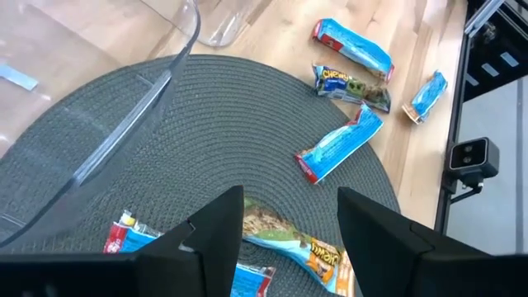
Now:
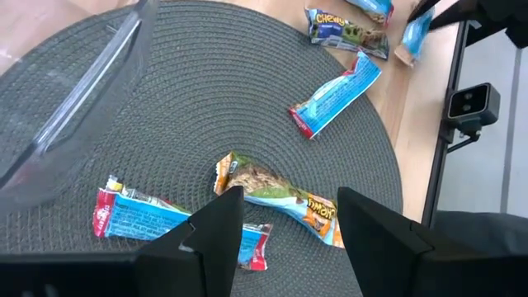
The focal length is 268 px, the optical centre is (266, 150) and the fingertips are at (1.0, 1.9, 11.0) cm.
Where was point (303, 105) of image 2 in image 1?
[308, 151]
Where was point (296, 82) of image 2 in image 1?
[303, 130]
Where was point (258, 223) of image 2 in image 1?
[261, 265]
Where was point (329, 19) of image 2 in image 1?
[334, 75]
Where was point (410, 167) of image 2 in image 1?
[413, 215]
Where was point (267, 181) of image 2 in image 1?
[272, 224]
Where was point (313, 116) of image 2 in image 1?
[318, 163]
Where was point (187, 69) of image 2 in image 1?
[203, 115]
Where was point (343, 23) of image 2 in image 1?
[347, 79]
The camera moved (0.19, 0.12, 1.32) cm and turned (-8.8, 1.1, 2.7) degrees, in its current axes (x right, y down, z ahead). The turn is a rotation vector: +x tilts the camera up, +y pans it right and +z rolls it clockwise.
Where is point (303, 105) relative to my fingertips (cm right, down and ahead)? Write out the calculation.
In image 1: (308, 151)
Lens distortion: small
Without the rotation = (308, 151) rotated by (8.8, -1.1, -2.7) degrees = (302, 108)
Disparity in y = 108 − 105 = 3 px, too small to triangulate
Estimated depth ≈ 25.1 cm
Right of the camera = (x − centre x) × depth / focal length = (303 − 266) × 25.1 / 268 = 3.5 cm
Down from the camera = (y − centre y) × depth / focal length = (105 − 150) × 25.1 / 268 = -4.2 cm
From the fingertips = (right, down, depth) − fingertips = (3.5, -4.2, 25.1) − (1.0, 1.9, 11.0) = (2.5, -6.1, 14.1) cm
Would closing now pinch that exact spot? no
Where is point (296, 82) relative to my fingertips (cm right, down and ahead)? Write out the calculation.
In image 1: (303, 130)
Lens distortion: small
Without the rotation = (303, 130) rotated by (8.8, -1.1, -2.7) degrees = (297, 86)
Disparity in y = 86 − 82 = 4 px, too small to triangulate
Estimated depth ≈ 27.0 cm
Right of the camera = (x − centre x) × depth / focal length = (296 − 266) × 27.0 / 268 = 3.0 cm
Down from the camera = (y − centre y) × depth / focal length = (82 − 150) × 27.0 / 268 = -6.9 cm
From the fingertips = (right, down, depth) − fingertips = (3.0, -6.9, 27.0) − (1.0, 1.9, 11.0) = (2.0, -8.8, 16.0) cm
Would closing now pinch that exact spot? no
